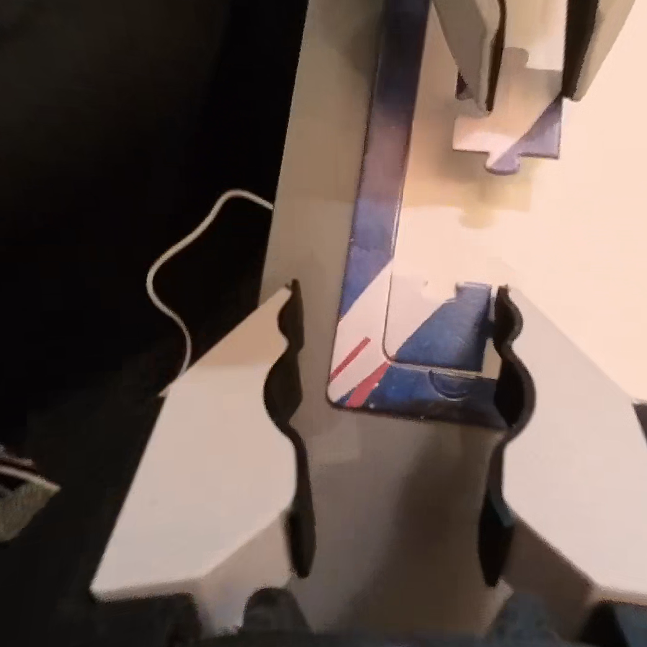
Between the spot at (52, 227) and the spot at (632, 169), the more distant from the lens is the spot at (52, 227).
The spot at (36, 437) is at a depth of 248 millimeters.
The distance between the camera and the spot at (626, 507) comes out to 65 millimeters.
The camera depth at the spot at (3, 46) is 127 millimeters.
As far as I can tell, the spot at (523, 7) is 156 millimeters from the camera.
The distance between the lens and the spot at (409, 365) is 152 millimeters.
